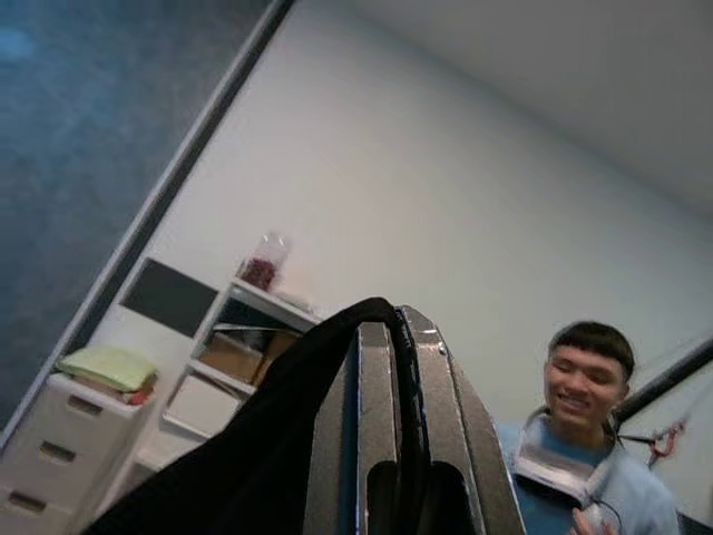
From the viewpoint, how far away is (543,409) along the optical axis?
119.0cm

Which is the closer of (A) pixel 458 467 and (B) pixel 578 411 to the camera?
(A) pixel 458 467

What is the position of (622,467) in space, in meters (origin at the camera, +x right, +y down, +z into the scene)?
(0.579, 0.440, 0.975)

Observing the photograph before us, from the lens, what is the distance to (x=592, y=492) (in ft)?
3.11

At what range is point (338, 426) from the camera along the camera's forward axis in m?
0.07

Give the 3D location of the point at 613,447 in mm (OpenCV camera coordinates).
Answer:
(579, 410, 1010)

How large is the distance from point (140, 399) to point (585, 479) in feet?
4.80

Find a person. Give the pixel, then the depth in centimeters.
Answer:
[585,445], 102.0 centimeters

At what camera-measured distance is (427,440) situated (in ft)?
0.23

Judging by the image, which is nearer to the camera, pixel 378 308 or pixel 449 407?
pixel 449 407

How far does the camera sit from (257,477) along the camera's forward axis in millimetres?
108

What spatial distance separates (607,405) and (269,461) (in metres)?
1.07

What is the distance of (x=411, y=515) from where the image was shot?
0.219ft

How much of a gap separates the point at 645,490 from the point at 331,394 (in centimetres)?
114.6

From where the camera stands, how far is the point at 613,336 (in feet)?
3.29

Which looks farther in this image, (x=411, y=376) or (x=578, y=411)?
(x=578, y=411)

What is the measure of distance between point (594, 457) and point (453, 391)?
1138 millimetres

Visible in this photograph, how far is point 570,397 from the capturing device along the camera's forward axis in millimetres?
1005
